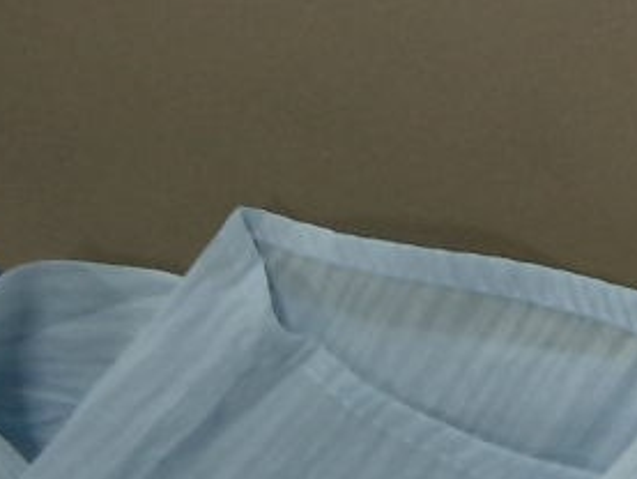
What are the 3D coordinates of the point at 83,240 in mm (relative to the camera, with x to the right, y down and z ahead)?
(-55, 0, 262)

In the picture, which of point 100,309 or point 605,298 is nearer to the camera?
point 605,298

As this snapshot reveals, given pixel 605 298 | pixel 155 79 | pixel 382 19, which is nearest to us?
pixel 605 298

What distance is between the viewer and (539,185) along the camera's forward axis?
21.7 centimetres

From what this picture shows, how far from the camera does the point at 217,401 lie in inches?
9.54

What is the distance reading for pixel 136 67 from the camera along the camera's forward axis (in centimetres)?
25.7

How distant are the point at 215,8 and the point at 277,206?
0.05 metres

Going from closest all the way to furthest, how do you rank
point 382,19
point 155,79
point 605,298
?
point 605,298 < point 382,19 < point 155,79

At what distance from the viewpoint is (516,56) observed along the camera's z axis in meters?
0.22

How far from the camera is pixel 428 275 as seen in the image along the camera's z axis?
22.2cm

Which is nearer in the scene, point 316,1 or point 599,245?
point 599,245

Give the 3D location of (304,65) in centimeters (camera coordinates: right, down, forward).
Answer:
(-0.3, -3.9, 24.0)

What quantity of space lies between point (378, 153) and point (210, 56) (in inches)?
1.90

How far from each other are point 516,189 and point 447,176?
16mm

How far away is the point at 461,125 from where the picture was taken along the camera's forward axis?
224 mm

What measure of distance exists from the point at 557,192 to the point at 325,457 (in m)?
0.07

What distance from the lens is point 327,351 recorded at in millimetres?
232

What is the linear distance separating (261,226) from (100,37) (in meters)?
0.07

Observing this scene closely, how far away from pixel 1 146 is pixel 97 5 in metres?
0.04

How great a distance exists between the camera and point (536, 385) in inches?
8.50

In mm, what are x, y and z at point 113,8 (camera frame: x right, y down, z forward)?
(-49, -56, 260)

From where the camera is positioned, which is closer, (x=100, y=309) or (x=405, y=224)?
(x=405, y=224)

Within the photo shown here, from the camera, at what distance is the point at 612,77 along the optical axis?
21.0cm
